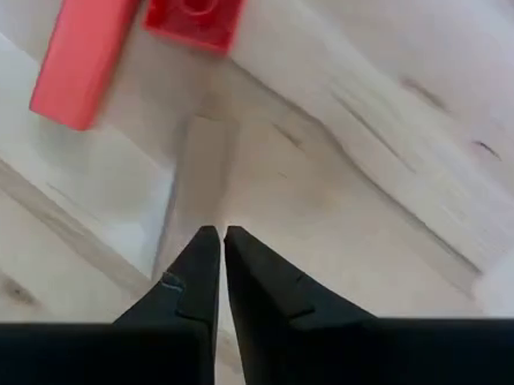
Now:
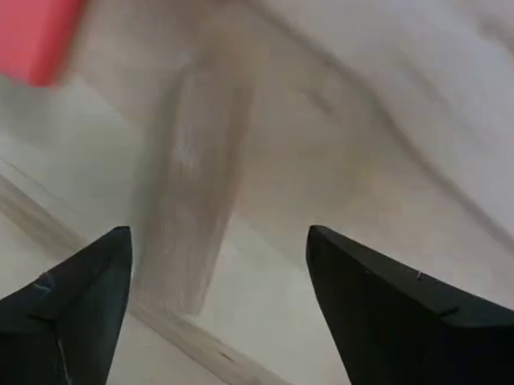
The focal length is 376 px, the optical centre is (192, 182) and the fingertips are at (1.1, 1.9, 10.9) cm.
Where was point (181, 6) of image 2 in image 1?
[185, 69]
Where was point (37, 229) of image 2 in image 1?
[74, 239]
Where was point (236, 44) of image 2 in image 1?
[226, 97]
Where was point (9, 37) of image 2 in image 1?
[62, 95]
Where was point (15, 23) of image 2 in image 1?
[66, 85]
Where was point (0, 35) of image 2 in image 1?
[55, 94]
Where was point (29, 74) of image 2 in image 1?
[76, 122]
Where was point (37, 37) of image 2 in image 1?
[82, 95]
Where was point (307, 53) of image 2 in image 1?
[278, 102]
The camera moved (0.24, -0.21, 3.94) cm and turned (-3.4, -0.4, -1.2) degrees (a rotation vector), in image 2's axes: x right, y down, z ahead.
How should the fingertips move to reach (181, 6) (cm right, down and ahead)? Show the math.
Same point in image 1: (185, 69)
Lens distortion: small
Without the rotation = (185, 69) rotated by (3.4, 0.4, 1.2) degrees = (190, 44)
Parallax in y = 44 - 6 = 38 px
Pixels from centre = 44 - 182 = -138 px
Depth = (focal length * move down - pixels from centre * move ahead) / parallax = (376 * (-0.21) - (-138) * 3.94) / 38 = (-78.96 - (-543.72)) / 38 = 464.76 / 38 = 12.2 cm
Right of the camera = (x - centre x) * depth / focal length = (181 - 192) * 12.2 / 376 = -0.4 cm
Down from the camera = (y - centre y) * depth / focal length = (6 - 182) * 12.2 / 376 = -5.7 cm
Offset = (right, down, depth) - fingertips = (-0.4, -5.7, 12.2) - (1.1, 1.9, 10.9) = (-1.5, -7.6, 1.3) cm
Between the fingers? no
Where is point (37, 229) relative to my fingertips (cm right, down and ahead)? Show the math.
Same point in image 1: (74, 239)
Lens distortion: small
Without the rotation = (74, 239) rotated by (3.4, 0.4, 1.2) degrees = (77, 214)
Parallax in x = 77 - 37 = 40 px
Pixels from centre = 77 - 192 = -115 px
Depth = (focal length * move right - pixels from centre * move ahead) / parallax = (376 * 0.24 - (-115) * 3.94) / 40 = (90.24 - (-453.1)) / 40 = 543.34 / 40 = 13.6 cm
Right of the camera = (x - centre x) * depth / focal length = (37 - 192) * 13.6 / 376 = -5.6 cm
Down from the camera = (y - centre y) * depth / focal length = (229 - 182) * 13.6 / 376 = 1.7 cm
Offset = (right, down, depth) - fingertips = (-5.6, 1.7, 13.6) - (1.1, 1.9, 10.9) = (-6.7, -0.2, 2.7) cm
Between the fingers? no
